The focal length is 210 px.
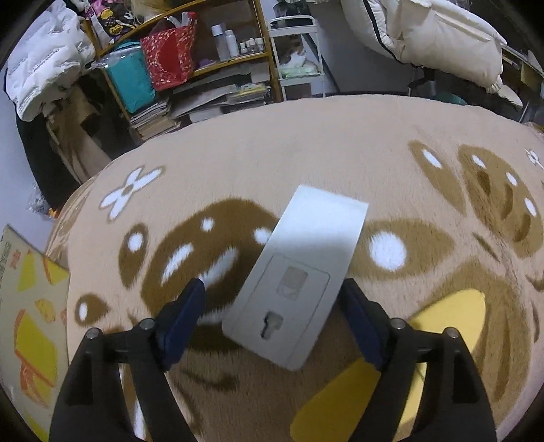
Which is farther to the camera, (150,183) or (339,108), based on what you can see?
(339,108)

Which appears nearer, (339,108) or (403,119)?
(403,119)

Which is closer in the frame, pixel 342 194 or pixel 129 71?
pixel 342 194

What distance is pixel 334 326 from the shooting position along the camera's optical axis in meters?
0.102

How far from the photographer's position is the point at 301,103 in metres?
0.264

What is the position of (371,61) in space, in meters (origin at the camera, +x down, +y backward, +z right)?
(-0.976, -0.861, 0.595)

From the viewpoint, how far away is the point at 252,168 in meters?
0.187

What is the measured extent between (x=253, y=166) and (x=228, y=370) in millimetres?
165

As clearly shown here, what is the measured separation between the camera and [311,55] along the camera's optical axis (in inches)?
29.24

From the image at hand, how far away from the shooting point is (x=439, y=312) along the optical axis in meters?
0.084

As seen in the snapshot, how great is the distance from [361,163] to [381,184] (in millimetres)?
30

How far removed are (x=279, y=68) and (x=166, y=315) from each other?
0.925 meters

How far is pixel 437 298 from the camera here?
94 millimetres

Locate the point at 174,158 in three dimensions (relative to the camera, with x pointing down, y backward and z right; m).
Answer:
(-0.082, -0.230, -0.120)

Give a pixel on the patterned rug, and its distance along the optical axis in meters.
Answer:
(306, 153), 0.188 meters

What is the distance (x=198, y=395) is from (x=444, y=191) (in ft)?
0.782

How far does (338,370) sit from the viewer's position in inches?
3.44

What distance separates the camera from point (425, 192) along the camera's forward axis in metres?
0.138
